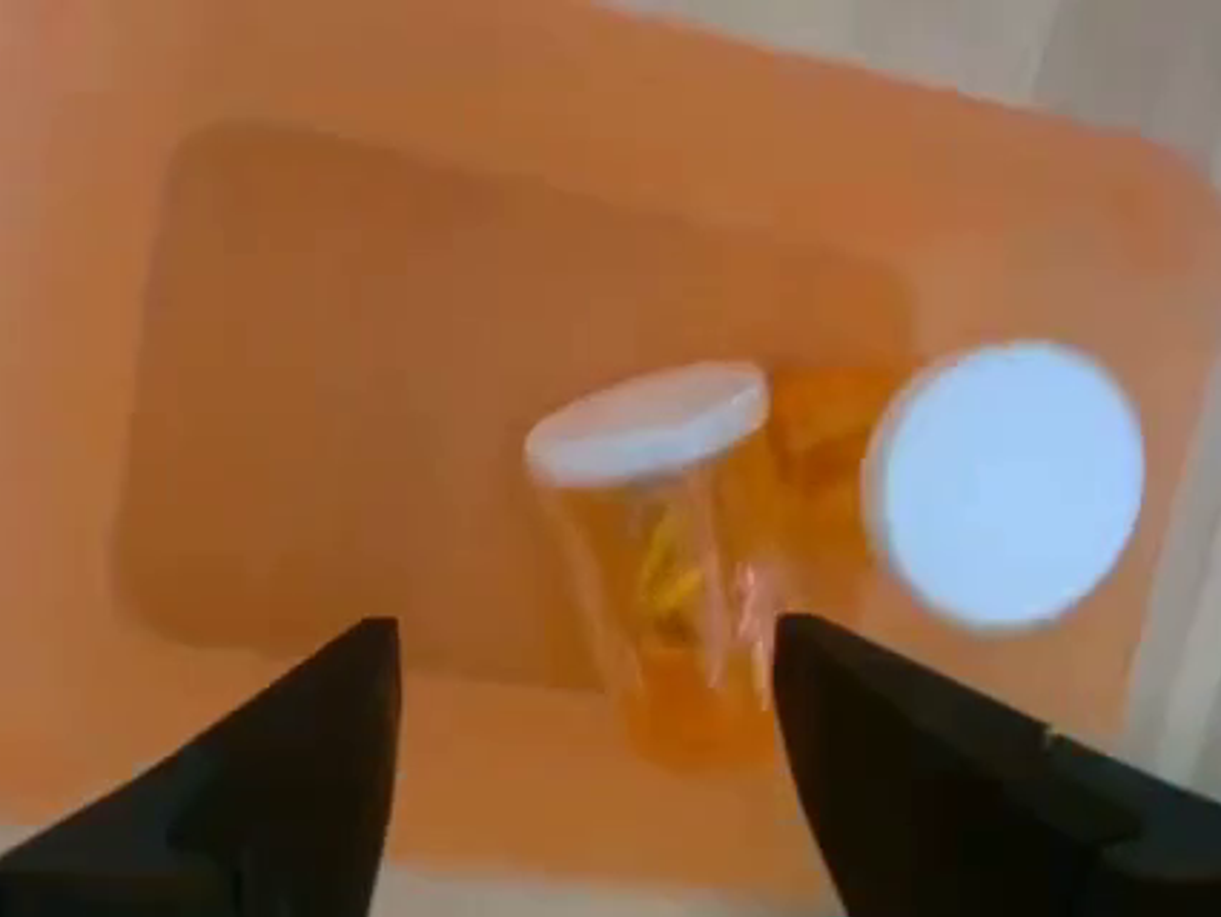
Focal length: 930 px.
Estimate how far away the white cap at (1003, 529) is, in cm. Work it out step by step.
Actual span ~ 4.1 cm
Edge pixels: (1003, 345), (1003, 629)
Span in pixels = 629 - 345 = 284 px
Depth = focal length * actual span / span in pixels = 930 * 4.1 / 284 = 13.4 cm
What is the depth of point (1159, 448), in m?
0.22
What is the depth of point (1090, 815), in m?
0.06
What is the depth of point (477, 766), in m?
0.21
